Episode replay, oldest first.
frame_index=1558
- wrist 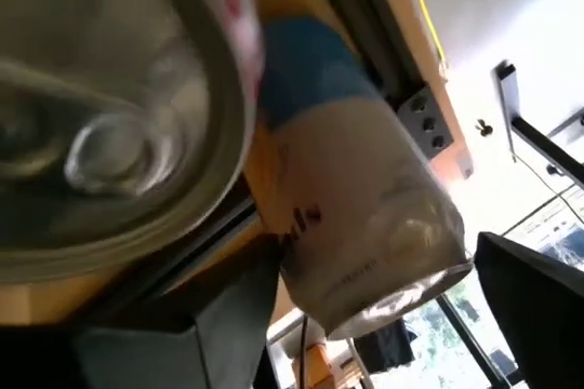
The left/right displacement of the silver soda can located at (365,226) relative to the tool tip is 0.4cm left.
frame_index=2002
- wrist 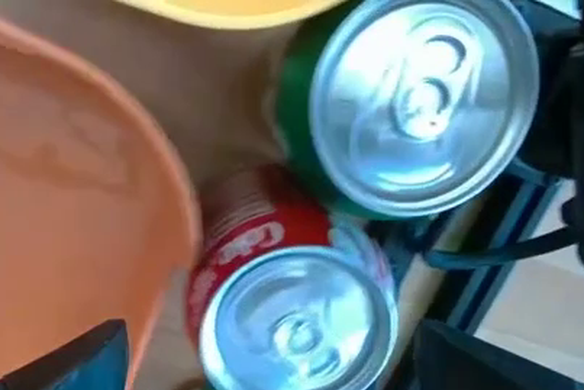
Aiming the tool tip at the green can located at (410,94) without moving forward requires 3.2cm right and 5.4cm up.
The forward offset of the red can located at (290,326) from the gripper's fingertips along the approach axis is 2.6cm.
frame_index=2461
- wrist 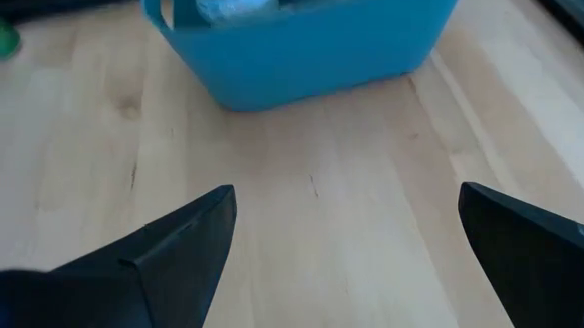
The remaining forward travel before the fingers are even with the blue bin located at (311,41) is 17.9cm.
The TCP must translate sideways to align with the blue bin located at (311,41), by 1.7cm left.
